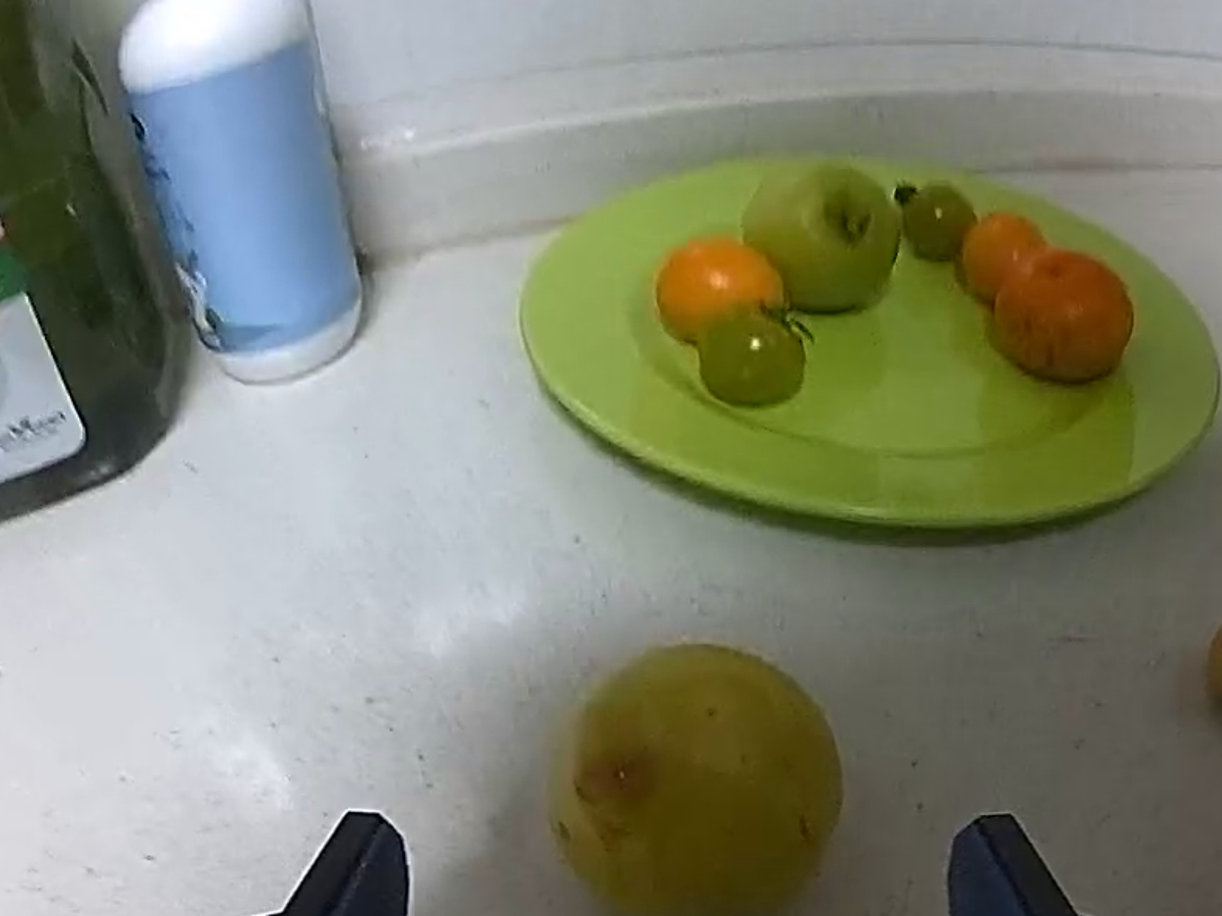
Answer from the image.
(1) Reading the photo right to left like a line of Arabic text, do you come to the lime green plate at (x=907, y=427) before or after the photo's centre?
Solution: Before
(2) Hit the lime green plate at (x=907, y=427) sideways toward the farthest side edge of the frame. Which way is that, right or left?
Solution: Left
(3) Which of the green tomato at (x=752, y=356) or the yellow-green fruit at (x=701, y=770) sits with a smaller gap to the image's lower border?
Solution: The yellow-green fruit
